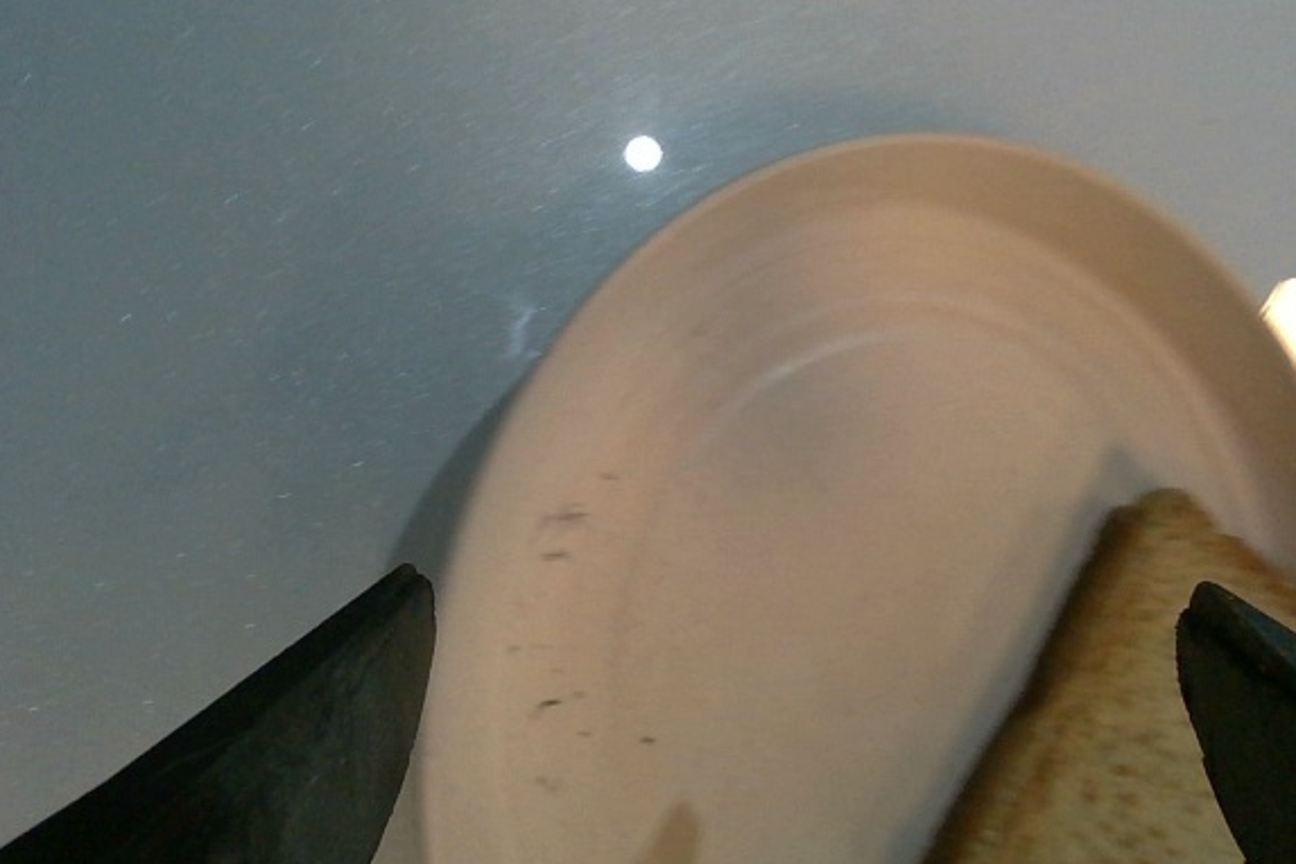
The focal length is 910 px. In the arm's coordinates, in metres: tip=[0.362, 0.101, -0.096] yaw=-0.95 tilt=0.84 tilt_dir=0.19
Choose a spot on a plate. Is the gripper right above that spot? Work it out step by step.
Plate: at (765, 541)
Going straight down, the gripper lands at: (592, 606)
Gap right in the image ≈ 0.035 m
Gap up in the image ≈ 0.013 m
Image right, in the arm's axes = (cos(yaw), sin(yaw)) = (cos(-0.95), sin(-0.95)) = (0.582, -0.813)
Image up, in the arm's axes = (-sin(yaw), cos(yaw)) = (0.813, 0.582)
Move = gap right · image right + gap up · image up = 0.035 · (0.582, -0.813) + 0.013 · (0.813, 0.582) = (0.031, -0.021) m
Goal = tip + move = (0.362, 0.101) + (0.031, -0.021) = (0.393, 0.080) m
Distance to move = √(0.031² + (-0.021)²) = 0.037 m
Lined up (within 0.02 m)? 0.037 ≥ 0.02, so no
